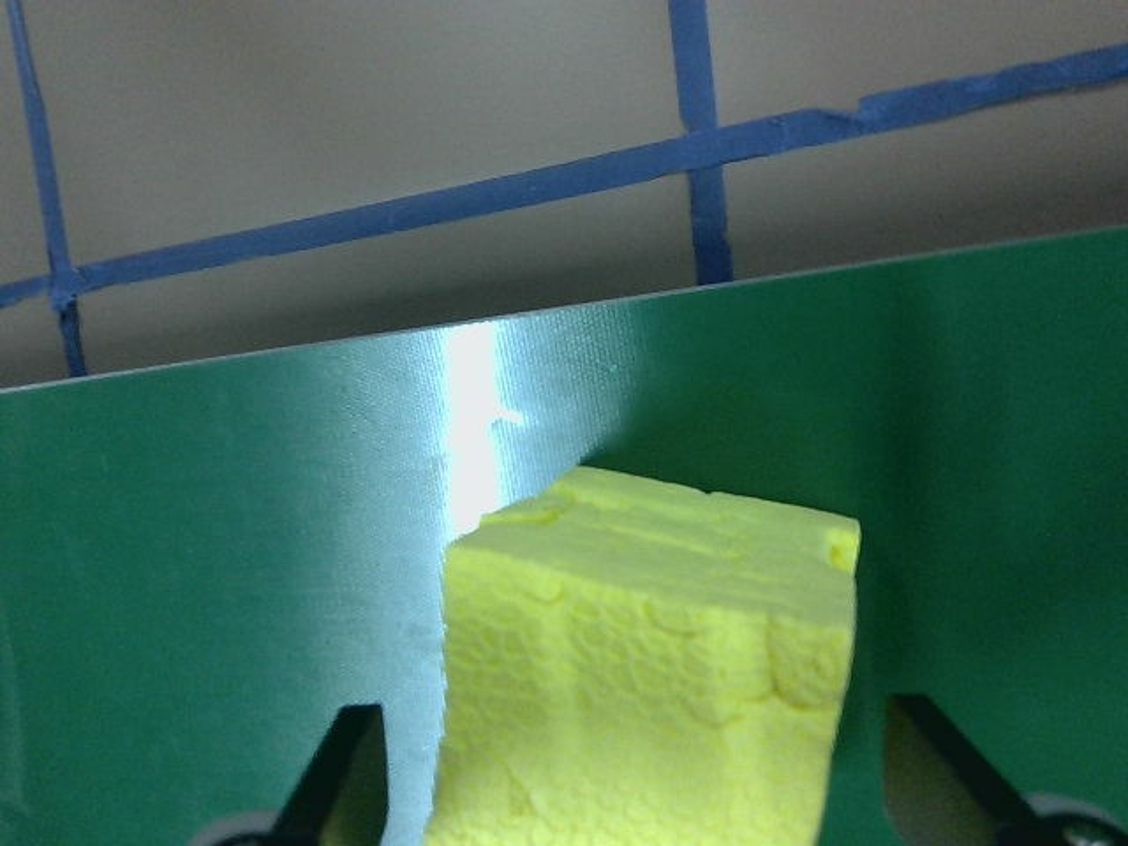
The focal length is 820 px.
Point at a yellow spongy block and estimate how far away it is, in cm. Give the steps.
Position in the image: (653, 633)
Endpoints: (446, 652), (847, 679)
Span in the image = sqrt((847 - 446)**2 + (679 - 652)**2) = 402 px
Real span ~ 6.5 cm
Distance = focal length * real span / span in the image = 820 * 6.5 / 402 = 13.3 cm
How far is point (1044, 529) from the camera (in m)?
0.151
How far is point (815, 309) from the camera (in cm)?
15.8
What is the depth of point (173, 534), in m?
0.216
